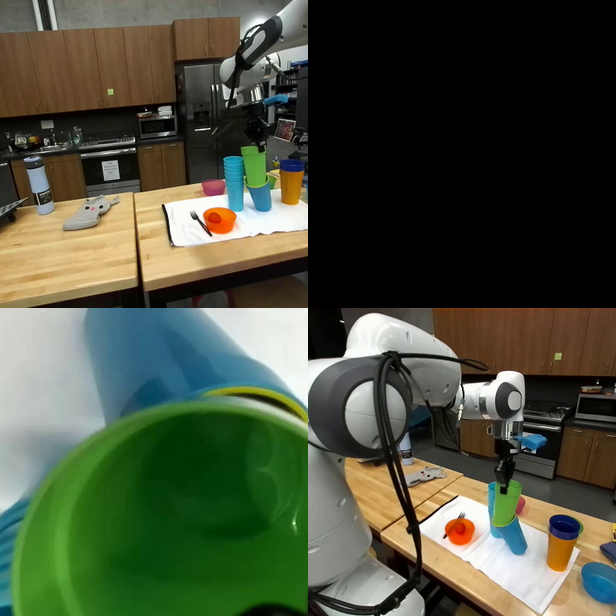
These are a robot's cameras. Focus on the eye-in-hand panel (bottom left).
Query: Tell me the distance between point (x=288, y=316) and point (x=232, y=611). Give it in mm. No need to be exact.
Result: 239 millimeters
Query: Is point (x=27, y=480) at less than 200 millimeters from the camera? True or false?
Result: false
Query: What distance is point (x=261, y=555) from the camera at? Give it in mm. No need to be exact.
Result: 245 millimeters
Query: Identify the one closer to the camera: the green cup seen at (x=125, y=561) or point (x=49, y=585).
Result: point (x=49, y=585)
